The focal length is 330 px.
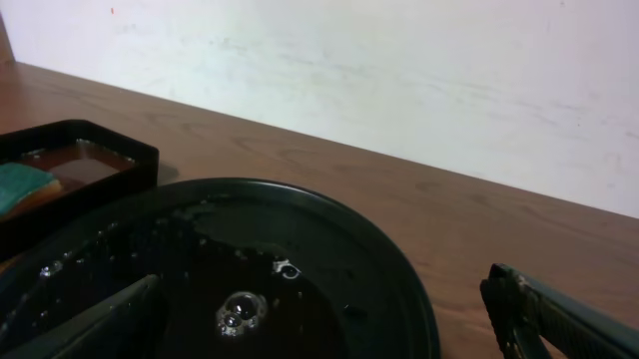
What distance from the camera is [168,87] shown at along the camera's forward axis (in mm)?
696

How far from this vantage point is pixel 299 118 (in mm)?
628

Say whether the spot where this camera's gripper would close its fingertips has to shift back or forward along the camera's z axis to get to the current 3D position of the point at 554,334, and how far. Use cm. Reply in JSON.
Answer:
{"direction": "back", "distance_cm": 2.6}

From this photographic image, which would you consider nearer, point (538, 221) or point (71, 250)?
point (71, 250)

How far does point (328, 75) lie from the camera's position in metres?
0.574

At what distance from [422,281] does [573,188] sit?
1.320 ft

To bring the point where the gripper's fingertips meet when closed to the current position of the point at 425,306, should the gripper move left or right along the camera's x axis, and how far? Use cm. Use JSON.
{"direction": "right", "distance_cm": 10.0}

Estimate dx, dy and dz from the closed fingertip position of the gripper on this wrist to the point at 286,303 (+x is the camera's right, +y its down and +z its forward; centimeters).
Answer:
(-2.7, 7.8, 19.5)

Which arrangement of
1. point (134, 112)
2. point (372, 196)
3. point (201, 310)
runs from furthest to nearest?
point (134, 112), point (372, 196), point (201, 310)

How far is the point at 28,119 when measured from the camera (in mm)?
541

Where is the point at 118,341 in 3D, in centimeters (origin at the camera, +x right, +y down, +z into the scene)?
(-4.7, 3.8, 7.5)

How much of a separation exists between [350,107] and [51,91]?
2.013ft

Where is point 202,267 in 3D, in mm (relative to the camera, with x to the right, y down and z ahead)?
(-111, 87, 312)

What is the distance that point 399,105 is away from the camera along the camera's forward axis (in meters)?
0.566

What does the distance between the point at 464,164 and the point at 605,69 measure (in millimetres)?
235

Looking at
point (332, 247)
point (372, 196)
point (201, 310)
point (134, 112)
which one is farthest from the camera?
point (134, 112)

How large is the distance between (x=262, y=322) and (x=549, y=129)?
53.8 centimetres

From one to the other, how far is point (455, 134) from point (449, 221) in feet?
0.618

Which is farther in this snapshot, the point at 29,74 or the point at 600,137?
the point at 29,74

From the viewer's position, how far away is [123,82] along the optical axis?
731mm

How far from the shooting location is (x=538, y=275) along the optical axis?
377 mm

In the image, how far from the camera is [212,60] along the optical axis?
24.83 inches

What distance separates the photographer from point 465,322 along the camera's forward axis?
11.99 inches

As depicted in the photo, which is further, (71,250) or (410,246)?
(410,246)

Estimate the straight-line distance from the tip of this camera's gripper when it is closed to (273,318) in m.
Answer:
0.203

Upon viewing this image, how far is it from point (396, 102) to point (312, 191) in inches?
9.82

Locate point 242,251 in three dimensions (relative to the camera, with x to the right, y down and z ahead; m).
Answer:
(-0.078, 0.077, 0.338)
